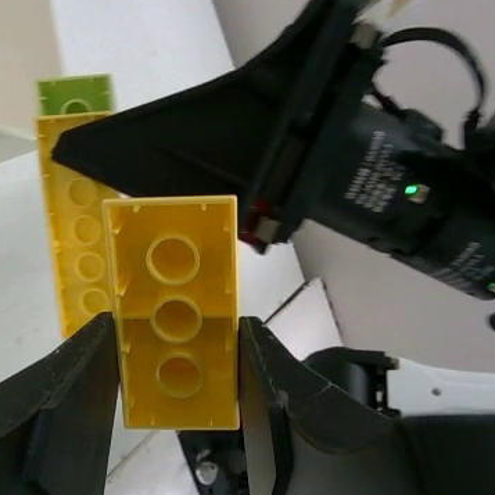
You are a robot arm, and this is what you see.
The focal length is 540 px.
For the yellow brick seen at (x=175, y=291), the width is 3.1cm.
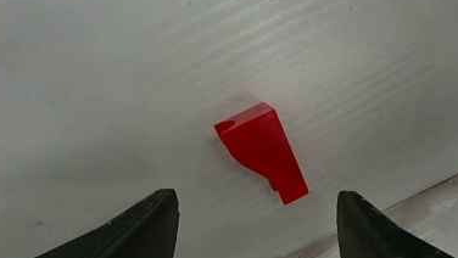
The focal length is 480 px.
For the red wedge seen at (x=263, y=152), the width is 1.6cm.
